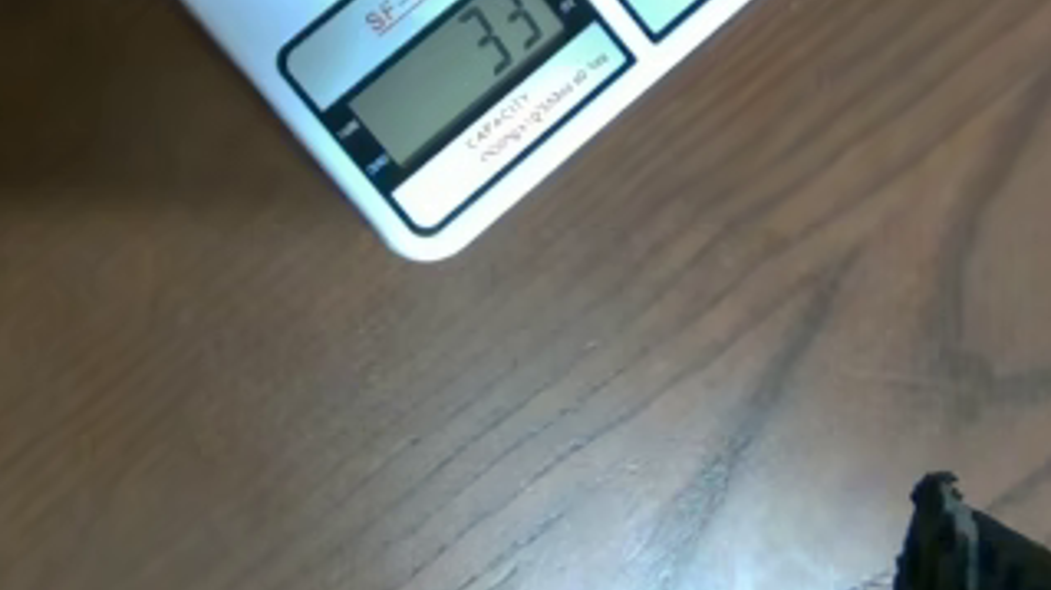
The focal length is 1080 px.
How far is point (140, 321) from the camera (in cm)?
25.8
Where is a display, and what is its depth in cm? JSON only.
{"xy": [482, 47], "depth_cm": 25.2}
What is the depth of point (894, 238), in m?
0.273
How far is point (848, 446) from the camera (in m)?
0.267
